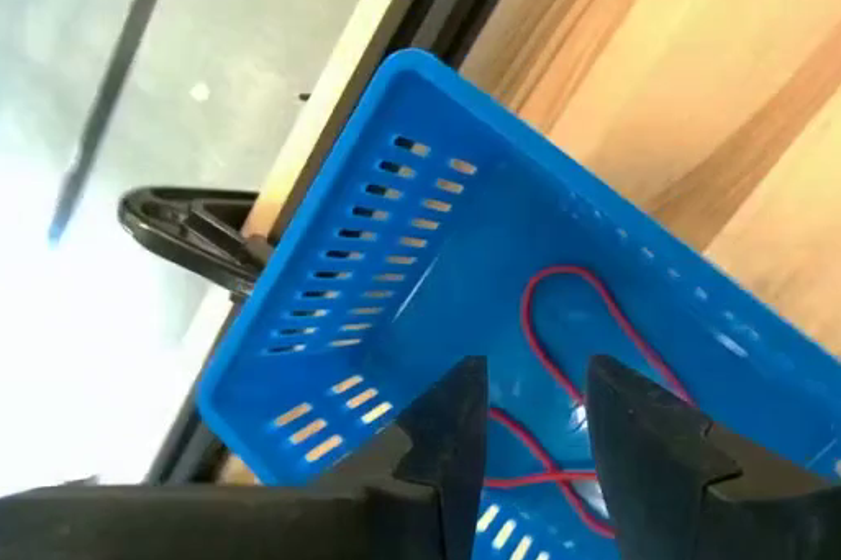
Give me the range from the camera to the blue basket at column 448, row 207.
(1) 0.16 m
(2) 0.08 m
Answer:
(1)
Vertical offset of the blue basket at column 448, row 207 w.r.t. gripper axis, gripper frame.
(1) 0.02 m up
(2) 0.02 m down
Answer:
(1)
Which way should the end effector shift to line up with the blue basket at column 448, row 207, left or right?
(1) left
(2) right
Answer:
(1)
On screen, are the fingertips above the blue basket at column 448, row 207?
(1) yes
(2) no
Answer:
(2)
